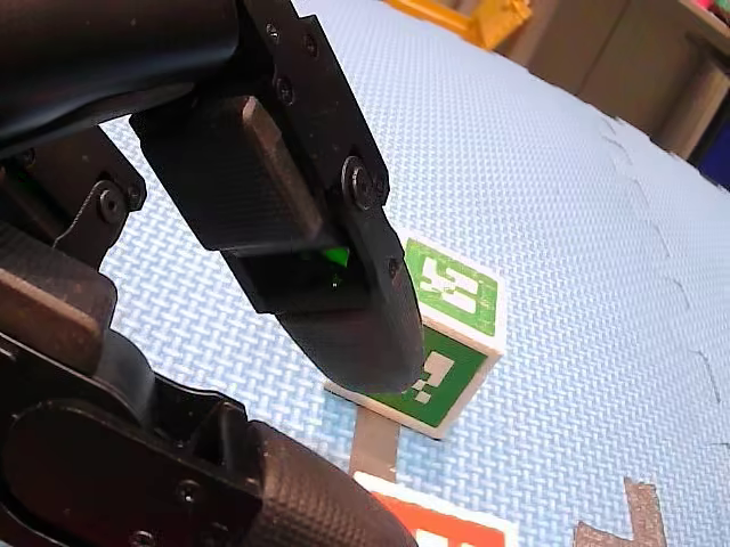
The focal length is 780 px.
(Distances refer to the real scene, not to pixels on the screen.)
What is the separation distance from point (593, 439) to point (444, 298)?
0.081 metres

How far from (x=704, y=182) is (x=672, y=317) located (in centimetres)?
26.8

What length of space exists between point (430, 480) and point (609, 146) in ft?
1.166

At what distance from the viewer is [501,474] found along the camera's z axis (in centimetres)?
19.6

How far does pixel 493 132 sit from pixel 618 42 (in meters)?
2.181

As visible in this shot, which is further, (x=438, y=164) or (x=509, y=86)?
(x=509, y=86)

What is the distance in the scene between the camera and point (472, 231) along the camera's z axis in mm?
295

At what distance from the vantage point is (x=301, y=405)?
0.626 feet

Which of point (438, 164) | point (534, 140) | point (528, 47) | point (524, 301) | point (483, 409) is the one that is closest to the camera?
point (483, 409)

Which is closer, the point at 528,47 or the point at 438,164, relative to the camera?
the point at 438,164

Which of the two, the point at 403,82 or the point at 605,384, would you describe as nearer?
the point at 605,384

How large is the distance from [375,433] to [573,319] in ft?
0.384

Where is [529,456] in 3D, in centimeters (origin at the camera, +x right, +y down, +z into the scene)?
(5.8, 4.1, 20.6)

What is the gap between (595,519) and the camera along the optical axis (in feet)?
0.638

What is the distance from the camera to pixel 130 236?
0.212 m

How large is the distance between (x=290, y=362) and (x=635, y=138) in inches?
16.41

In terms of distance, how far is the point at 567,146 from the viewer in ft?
1.403

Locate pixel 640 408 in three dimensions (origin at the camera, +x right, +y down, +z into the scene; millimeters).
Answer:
(111, 35, 247)

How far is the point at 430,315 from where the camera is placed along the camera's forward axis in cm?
17.4

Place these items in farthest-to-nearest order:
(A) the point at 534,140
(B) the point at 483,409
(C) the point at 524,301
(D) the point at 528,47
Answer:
1. (D) the point at 528,47
2. (A) the point at 534,140
3. (C) the point at 524,301
4. (B) the point at 483,409

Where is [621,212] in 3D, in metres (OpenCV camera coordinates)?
(0.158, -0.051, 0.380)

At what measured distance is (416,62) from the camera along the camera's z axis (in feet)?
1.447

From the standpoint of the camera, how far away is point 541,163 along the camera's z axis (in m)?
0.386
